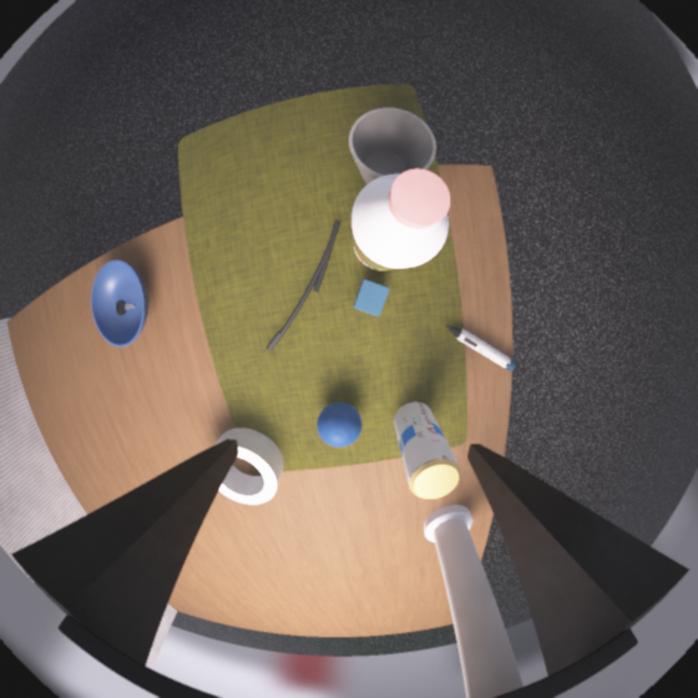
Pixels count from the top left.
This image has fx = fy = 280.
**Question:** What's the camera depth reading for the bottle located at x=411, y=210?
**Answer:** Roughly 12.2 cm.

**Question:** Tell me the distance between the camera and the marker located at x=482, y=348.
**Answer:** Roughly 32.9 cm.

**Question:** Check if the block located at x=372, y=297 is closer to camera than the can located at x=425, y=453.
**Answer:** No.

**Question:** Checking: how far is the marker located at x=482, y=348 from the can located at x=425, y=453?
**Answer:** Roughly 15.8 cm.

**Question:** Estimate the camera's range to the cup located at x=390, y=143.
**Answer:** Roughly 26.3 cm.

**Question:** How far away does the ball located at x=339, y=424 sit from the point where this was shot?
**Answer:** Roughly 31.7 cm.

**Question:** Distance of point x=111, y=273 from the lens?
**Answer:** Roughly 30.6 cm.

